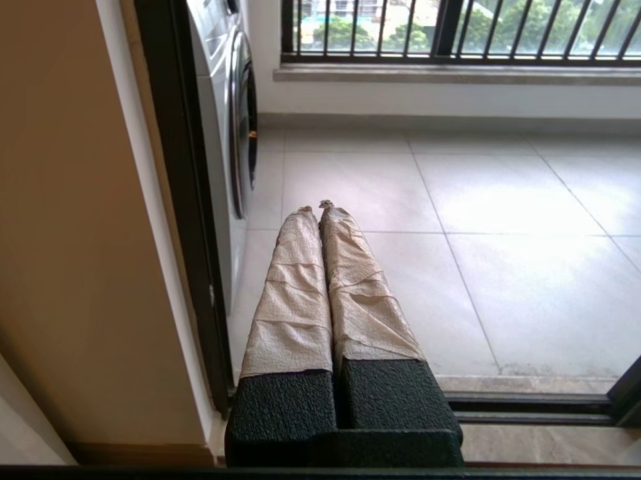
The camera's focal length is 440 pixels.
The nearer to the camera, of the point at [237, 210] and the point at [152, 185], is the point at [152, 185].
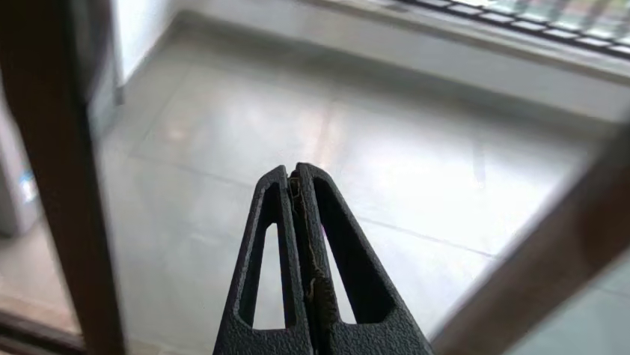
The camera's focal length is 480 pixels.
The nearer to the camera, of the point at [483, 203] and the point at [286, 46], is the point at [483, 203].
